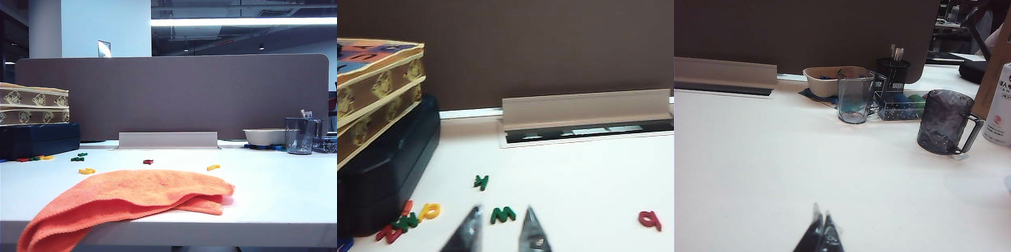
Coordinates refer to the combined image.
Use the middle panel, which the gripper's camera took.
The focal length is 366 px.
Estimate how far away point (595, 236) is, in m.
0.440
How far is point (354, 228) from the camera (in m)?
0.435
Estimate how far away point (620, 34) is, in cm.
77.1
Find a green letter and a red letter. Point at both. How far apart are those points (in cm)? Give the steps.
Green letter: at (503, 213), depth ≈ 47.4 cm
Red letter: at (650, 221), depth ≈ 46.2 cm
Gap across the image ≈ 18.6 cm
Depth gap = 47.4 - 46.2 = 1.2 cm
Distance = √(gap across the image² + depth gap²) = √(18.6² + 1.2²) = 18.6 cm
